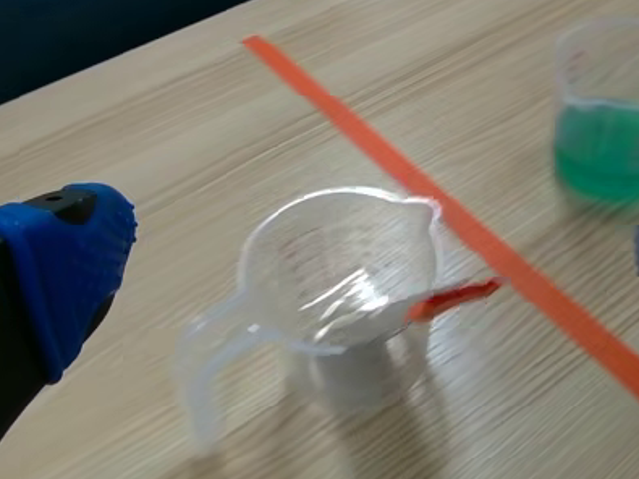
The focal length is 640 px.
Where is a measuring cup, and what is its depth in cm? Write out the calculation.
Pixel: (338, 253)
Edges: (286, 206), (338, 410)
Span in pixels = √((338 - 286)² + (410 - 206)²) = 211 px
Real span ≈ 11.1 cm
Depth = focal length × real span / span in pixels = 640 × 11.1 / 211 = 33.7 cm
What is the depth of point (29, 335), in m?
0.091
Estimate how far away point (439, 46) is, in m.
0.556
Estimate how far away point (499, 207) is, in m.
0.415
